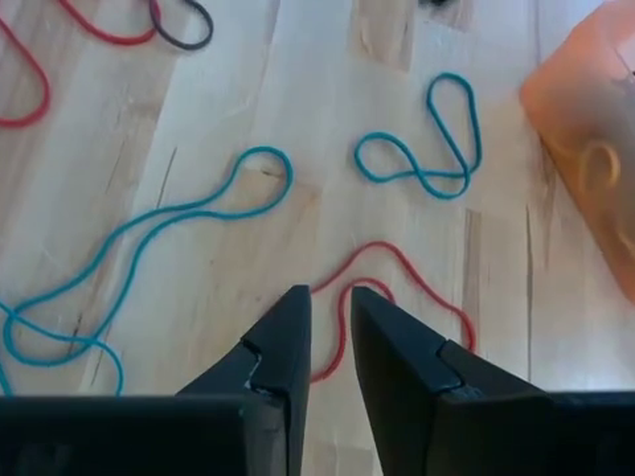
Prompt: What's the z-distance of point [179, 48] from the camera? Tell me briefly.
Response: I'd estimate 22.3 centimeters.

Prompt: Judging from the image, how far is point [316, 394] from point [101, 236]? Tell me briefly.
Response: 12.1 centimeters

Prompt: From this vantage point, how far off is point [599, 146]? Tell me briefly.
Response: I'd estimate 25.3 centimeters.

